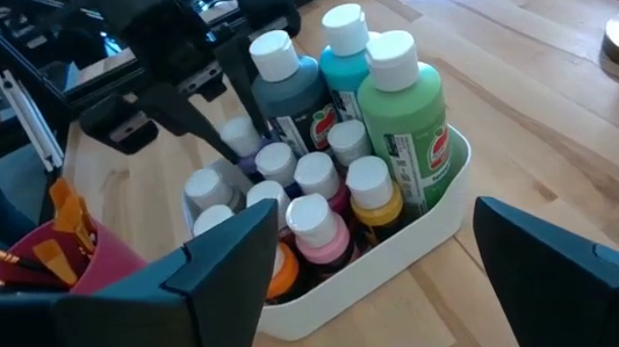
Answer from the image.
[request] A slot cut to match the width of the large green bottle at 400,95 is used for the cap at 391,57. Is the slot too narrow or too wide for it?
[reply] Too wide.
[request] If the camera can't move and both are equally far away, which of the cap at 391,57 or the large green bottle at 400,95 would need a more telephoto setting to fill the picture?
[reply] The cap.
